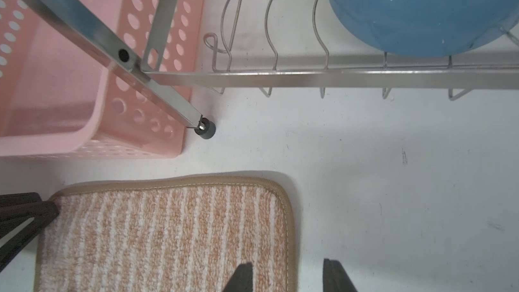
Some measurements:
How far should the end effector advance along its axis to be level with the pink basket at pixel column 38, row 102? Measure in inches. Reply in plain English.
Looking down the gripper's axis, the fingertips are behind the pink basket at pixel column 38, row 102 by 6.8 in.
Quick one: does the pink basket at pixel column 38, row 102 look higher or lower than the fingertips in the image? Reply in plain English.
In the image, the pink basket at pixel column 38, row 102 appears higher than the fingertips.
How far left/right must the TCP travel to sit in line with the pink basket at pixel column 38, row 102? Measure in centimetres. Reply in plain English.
In the left-right direction, the pink basket at pixel column 38, row 102 is displaced from the claw by 25.8 cm to the left.
